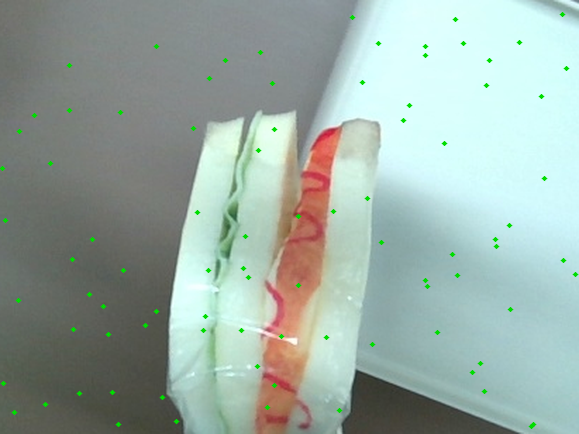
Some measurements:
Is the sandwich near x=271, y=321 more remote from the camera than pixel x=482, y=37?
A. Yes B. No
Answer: B.
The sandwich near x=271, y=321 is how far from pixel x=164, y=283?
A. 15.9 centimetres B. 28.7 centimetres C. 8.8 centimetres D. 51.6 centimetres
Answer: B.
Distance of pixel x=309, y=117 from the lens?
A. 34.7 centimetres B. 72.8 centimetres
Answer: A.
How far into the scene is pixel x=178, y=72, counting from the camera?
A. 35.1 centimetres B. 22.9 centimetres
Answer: A.
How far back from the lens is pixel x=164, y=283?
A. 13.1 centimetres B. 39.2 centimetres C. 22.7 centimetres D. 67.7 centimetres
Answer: B.
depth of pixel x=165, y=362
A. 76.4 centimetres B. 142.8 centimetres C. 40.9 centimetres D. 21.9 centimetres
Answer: C.
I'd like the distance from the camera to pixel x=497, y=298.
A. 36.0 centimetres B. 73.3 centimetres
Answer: A.
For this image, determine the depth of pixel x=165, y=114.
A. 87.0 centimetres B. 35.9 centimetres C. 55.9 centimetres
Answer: B.
